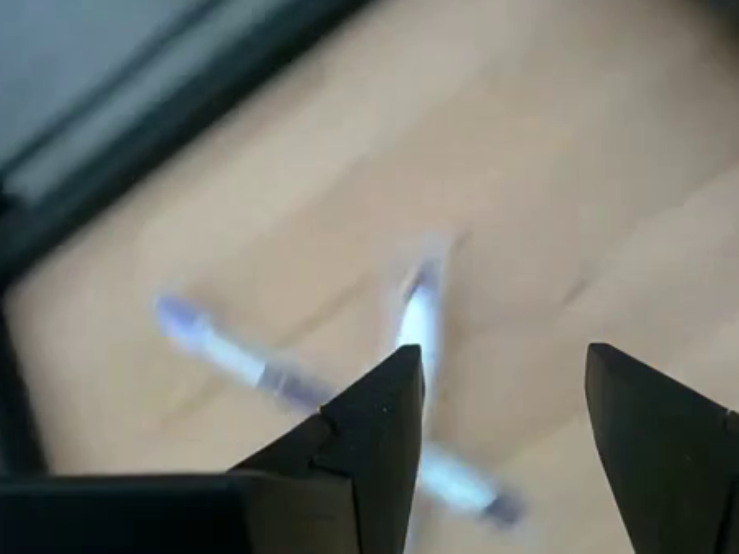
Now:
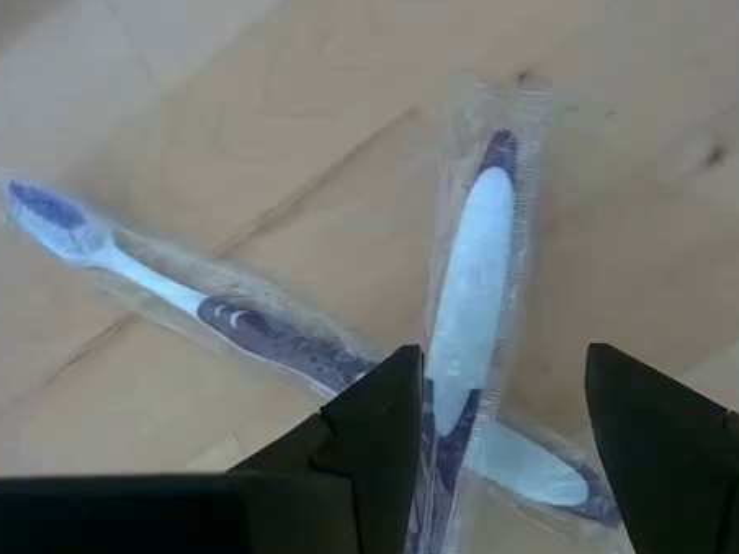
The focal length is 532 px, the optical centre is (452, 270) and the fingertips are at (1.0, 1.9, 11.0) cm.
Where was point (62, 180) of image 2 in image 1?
[190, 287]
